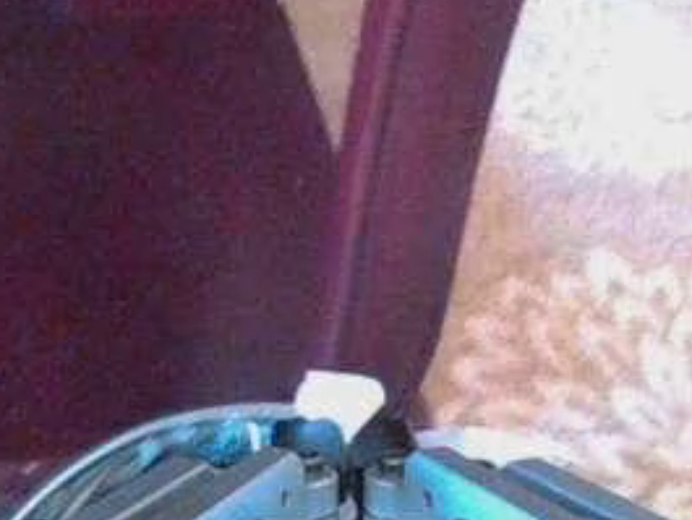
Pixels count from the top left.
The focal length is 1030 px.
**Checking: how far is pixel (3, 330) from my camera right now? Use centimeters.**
65.2 centimeters

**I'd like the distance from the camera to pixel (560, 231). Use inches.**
35.5 inches

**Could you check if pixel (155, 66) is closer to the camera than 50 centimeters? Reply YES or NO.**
NO

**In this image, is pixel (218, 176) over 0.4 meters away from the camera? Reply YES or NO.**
YES

